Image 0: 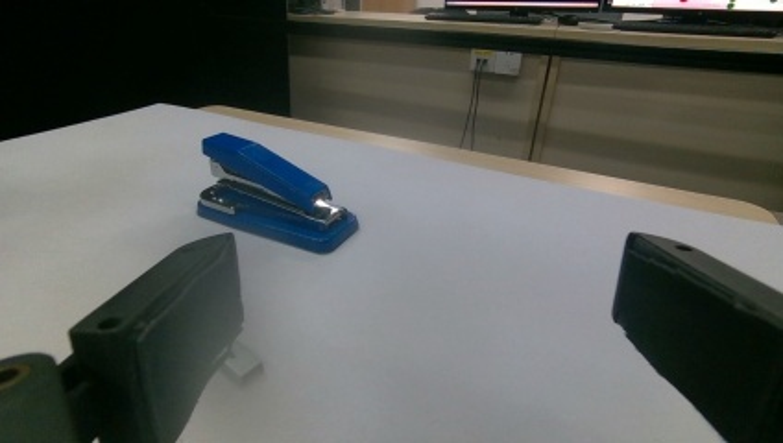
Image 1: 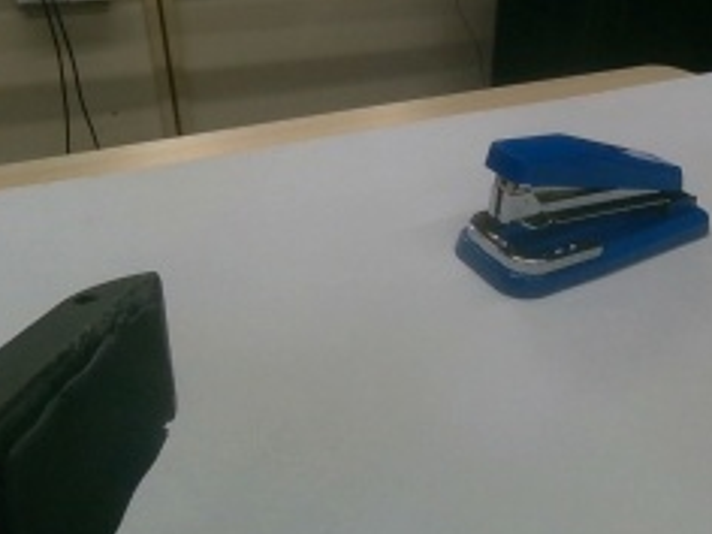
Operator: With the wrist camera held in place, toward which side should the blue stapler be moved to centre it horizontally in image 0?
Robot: Right.
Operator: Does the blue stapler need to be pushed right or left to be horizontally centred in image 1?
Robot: Left.
